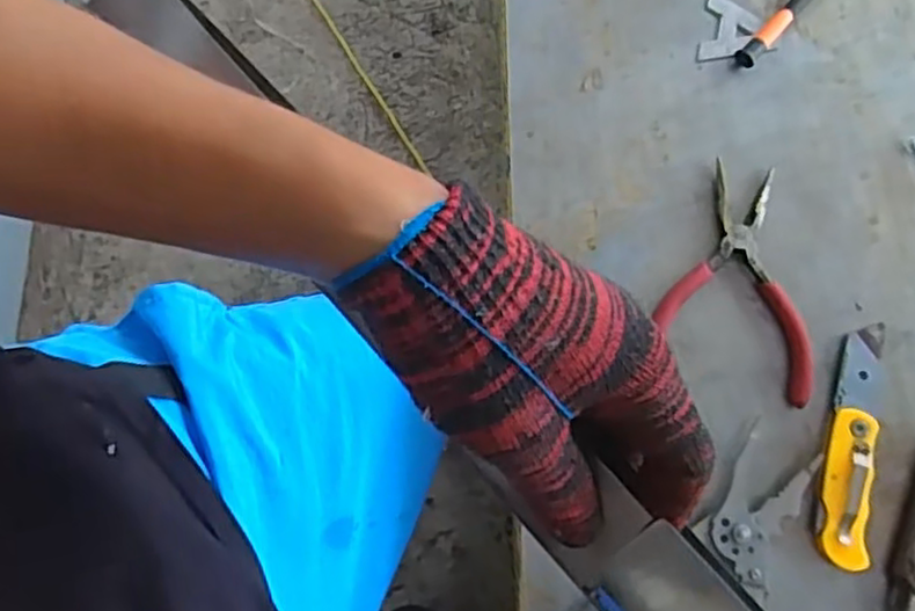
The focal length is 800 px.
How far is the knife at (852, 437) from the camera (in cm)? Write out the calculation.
Edges: (859, 330), (843, 572)
Actual size parallel to the image plane ≈ 14.7 cm
Size in the image = √((859 − 843)² + (572 − 330)²) = 243 px
Distance from the camera = focal length × actual size / size in the image = 800 × 14.7 / 243 = 48.4 cm
